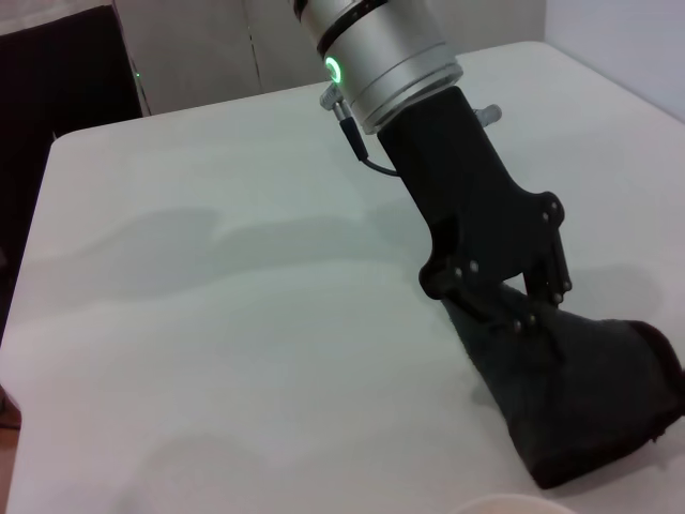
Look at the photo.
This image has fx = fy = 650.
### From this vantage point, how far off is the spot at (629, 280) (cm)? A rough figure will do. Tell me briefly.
In this image, the depth of the spot at (629, 280) is roughly 43 centimeters.

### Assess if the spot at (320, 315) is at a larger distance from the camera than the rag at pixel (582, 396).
yes

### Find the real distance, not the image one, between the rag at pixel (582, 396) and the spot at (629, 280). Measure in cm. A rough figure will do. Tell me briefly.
The rag at pixel (582, 396) and the spot at (629, 280) sit about 16 centimeters from each other.

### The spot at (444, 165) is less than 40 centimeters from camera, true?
yes

